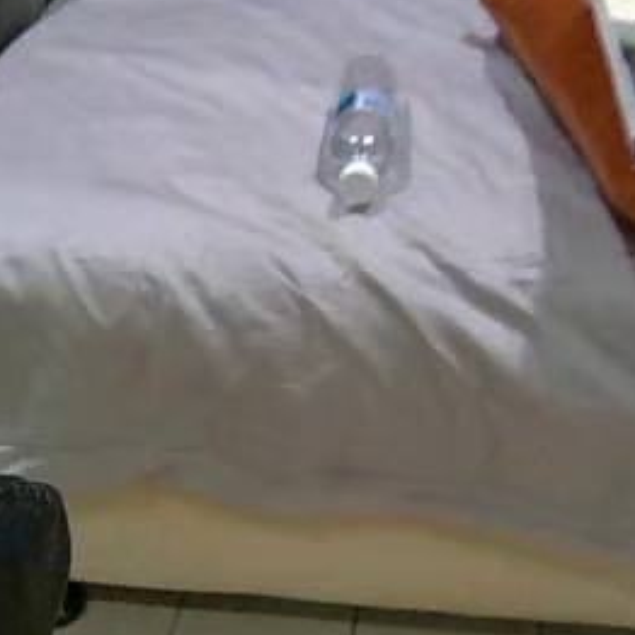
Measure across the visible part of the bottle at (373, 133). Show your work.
True size ≈ 6.0 cm
Endpoints: (325, 133), (403, 133)
Size in the image = 403 - 325 = 78 px
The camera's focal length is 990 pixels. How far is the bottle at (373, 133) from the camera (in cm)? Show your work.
Distance from the camera = focal length * true size / size in the image = 990 * 6.0 / 78 = 76.2 cm
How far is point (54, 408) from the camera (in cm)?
73.3
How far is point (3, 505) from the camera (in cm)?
8.9
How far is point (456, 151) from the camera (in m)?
0.79
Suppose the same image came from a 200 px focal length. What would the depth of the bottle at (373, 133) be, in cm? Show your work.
Distance from the camera = focal length * true size / size in the image = 200 * 6.0 / 78 = 15.4 cm
